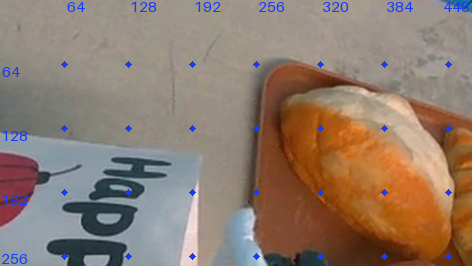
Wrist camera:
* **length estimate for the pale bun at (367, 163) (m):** 0.144
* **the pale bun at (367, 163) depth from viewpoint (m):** 0.413
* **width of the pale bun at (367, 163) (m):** 0.090
